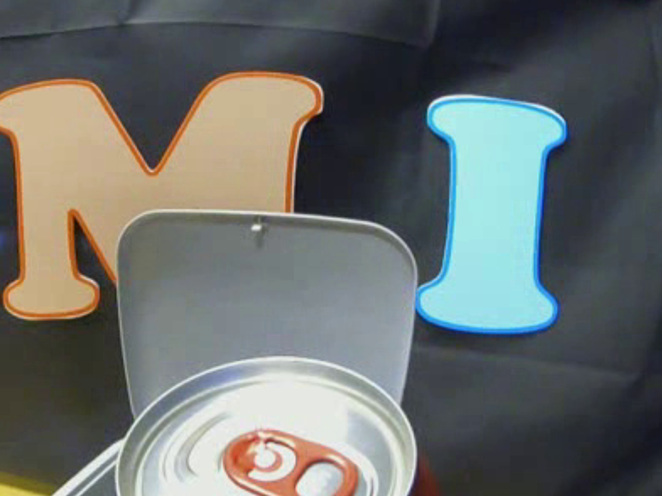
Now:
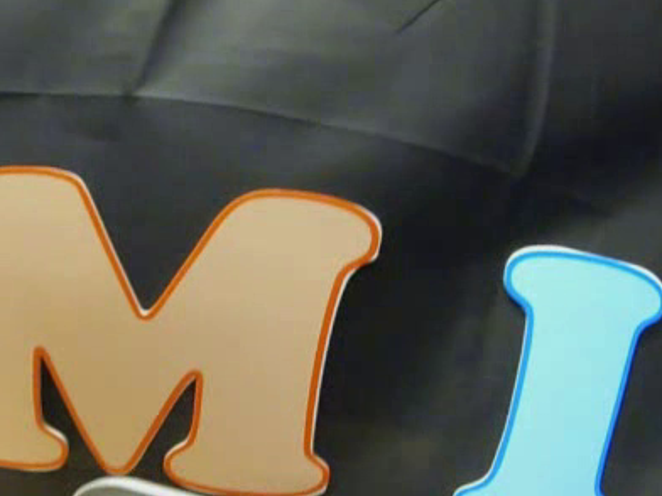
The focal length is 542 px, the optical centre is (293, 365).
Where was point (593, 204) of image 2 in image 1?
[494, 63]
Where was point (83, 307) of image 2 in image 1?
[105, 174]
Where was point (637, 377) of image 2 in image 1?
[552, 189]
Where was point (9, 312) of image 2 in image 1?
[46, 188]
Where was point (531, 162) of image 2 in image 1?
[434, 37]
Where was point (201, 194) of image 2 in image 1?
[185, 84]
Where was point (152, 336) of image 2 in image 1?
[159, 188]
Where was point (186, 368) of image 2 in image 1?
hidden
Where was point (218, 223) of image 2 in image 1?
[200, 101]
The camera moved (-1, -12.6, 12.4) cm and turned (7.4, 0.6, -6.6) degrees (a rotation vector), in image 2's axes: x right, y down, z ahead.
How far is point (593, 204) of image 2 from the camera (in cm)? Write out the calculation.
Match in image 1: (494, 63)
Lens distortion: too large to triangulate
Estimated depth ≈ 39.4 cm
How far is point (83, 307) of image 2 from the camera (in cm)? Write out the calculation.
Match in image 1: (105, 174)
Lens distortion: too large to triangulate
Estimated depth ≈ 40.7 cm
